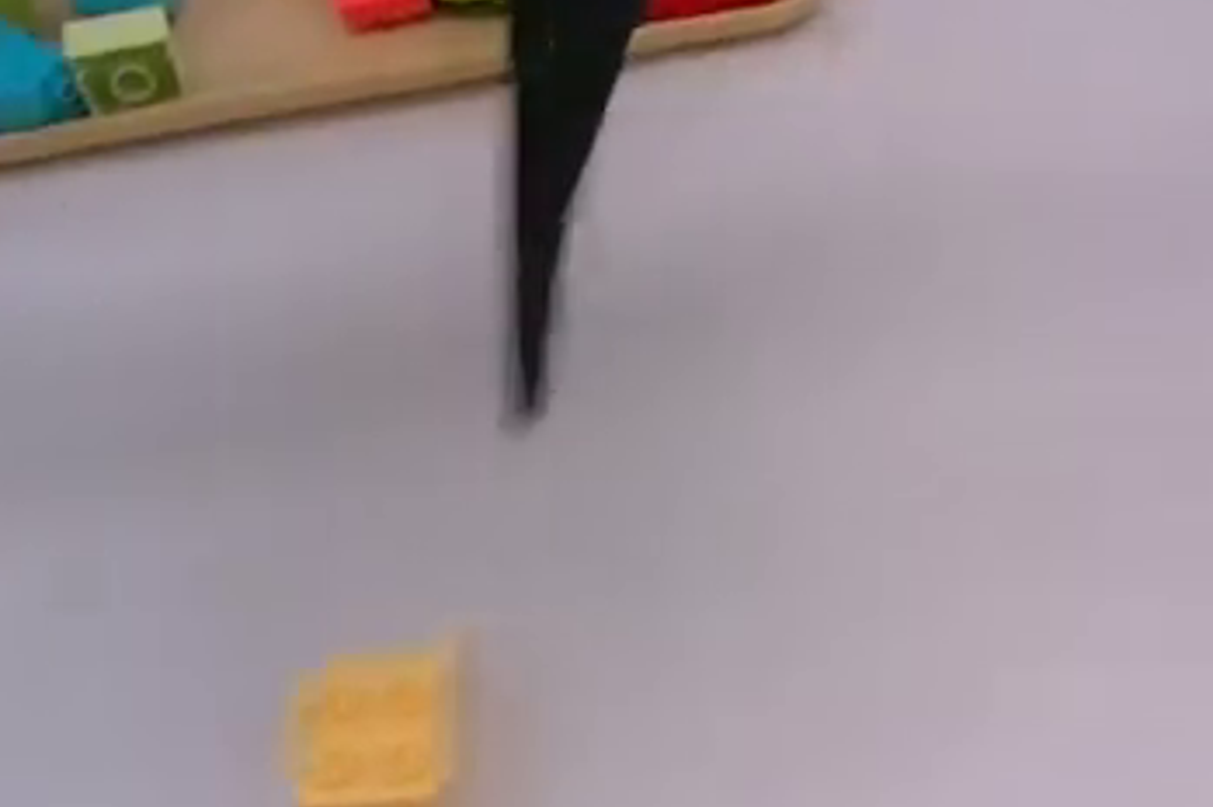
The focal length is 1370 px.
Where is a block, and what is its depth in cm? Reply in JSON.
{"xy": [119, 50], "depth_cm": 43.7}
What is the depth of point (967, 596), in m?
0.36
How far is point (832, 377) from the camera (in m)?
0.40
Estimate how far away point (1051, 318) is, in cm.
42.1
